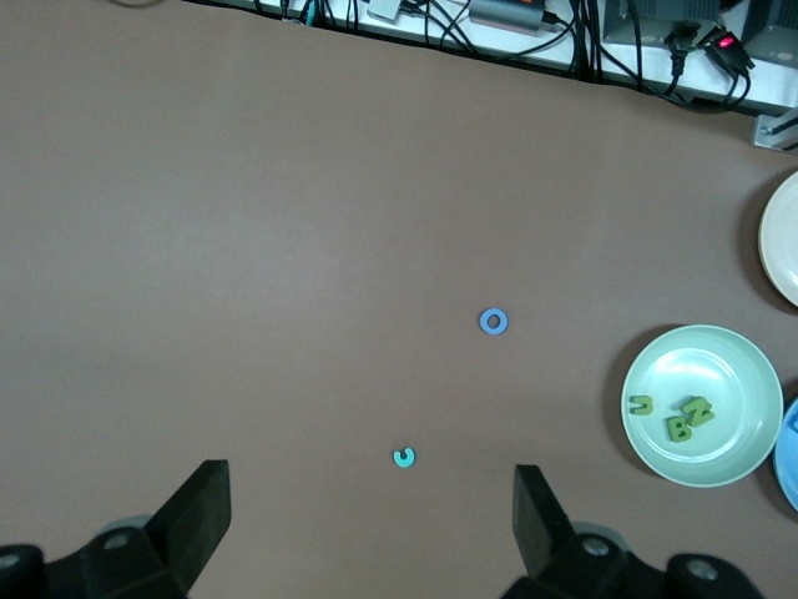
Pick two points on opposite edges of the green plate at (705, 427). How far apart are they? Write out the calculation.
Physical size ≈ 19.7 cm
Opposite edges: (701, 325), (701, 486)
Size in pixels = 486 − 325 = 161 px
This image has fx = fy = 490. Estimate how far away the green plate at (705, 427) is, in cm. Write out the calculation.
Depth = focal length × physical size ÷ size in pixels = 490 × 19.7 ÷ 161 = 60.0 cm
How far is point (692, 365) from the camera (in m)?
0.611
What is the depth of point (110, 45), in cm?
63.1
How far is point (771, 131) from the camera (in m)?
0.622
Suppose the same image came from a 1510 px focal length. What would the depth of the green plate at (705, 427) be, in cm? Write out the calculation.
Depth = focal length × physical size ÷ size in pixels = 1510 × 19.7 ÷ 161 = 184.8 cm
